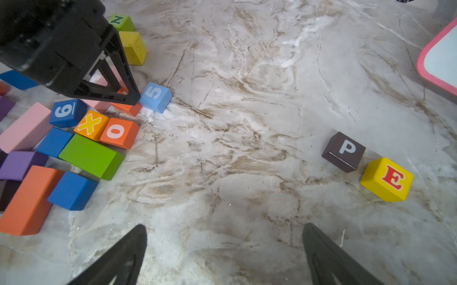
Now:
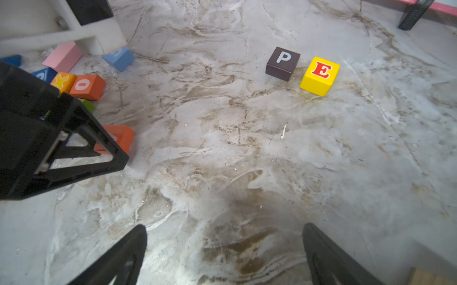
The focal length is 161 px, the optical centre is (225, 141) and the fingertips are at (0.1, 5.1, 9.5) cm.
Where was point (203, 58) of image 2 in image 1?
[251, 121]
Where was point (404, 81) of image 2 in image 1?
out of view
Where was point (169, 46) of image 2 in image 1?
[214, 97]
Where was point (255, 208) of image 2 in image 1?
out of view
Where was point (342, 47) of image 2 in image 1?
[405, 141]
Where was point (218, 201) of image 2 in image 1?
out of view
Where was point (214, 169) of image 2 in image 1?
[262, 274]
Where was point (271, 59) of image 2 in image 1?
[333, 146]
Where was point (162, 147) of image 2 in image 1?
[201, 229]
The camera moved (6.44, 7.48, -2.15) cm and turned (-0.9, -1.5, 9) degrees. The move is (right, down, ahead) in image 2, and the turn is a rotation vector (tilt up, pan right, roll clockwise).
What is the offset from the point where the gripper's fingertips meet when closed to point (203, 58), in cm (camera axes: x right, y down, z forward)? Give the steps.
Same point in image 1: (251, 121)
Lens distortion: small, but non-square pixels can throw off triangulation
Depth by eye ≈ 22.2 cm
Right of the camera ≈ -3.0 cm
Down from the camera ≈ -10.7 cm
From the fingertips = (right, down, depth) − fingertips = (-3.0, -10.7, 22.2) − (0.1, 5.1, 9.5) = (-3.1, -15.8, 12.7) cm
Is that point where the fingertips would close? no
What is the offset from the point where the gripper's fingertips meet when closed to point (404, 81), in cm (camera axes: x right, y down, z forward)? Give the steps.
Same point in image 1: out of view, so can't triangulate
Depth by eye ≈ 17.7 cm
Right of the camera ≈ 19.9 cm
Down from the camera ≈ -6.2 cm
From the fingertips = (right, down, depth) − fingertips = (19.9, -6.2, 17.7) − (0.1, 5.1, 9.5) = (19.8, -11.3, 8.2) cm
Is that point where the fingertips would close? no
